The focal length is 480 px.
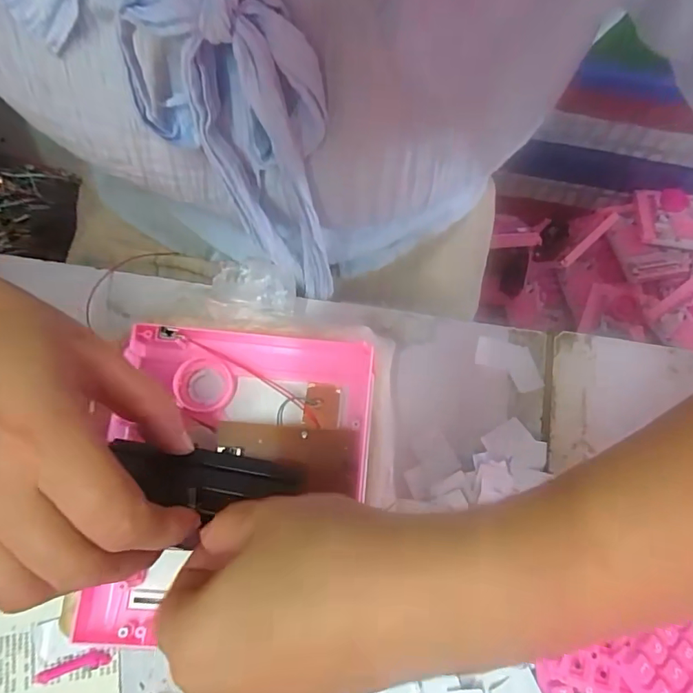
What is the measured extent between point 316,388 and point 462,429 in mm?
101

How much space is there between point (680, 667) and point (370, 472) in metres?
0.193

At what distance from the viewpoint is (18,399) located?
0.158 metres

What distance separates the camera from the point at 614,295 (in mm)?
836

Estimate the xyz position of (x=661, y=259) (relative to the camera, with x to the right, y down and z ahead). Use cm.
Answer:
(59.2, -15.5, 85.4)

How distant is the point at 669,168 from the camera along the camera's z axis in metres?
0.857

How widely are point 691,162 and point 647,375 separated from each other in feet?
2.365

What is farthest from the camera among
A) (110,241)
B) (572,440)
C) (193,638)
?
(110,241)

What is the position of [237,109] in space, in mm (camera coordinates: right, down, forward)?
(-45, -101, 231)

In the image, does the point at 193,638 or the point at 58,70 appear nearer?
the point at 193,638

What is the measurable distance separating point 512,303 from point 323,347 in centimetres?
77.9

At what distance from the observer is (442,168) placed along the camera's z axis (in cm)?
25.3

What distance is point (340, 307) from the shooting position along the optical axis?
32.5cm

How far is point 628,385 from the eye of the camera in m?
0.295

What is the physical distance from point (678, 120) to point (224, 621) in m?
0.941

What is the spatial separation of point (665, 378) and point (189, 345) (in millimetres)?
305

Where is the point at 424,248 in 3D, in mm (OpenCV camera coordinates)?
(70, -79, 413)

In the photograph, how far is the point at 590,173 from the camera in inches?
37.74

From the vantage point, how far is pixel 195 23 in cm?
18.1

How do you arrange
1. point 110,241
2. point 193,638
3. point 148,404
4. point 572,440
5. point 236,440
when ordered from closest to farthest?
point 193,638 < point 148,404 < point 236,440 < point 572,440 < point 110,241

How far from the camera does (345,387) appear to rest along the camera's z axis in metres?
0.273

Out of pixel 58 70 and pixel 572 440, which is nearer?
pixel 58 70

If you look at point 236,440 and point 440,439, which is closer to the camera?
point 236,440
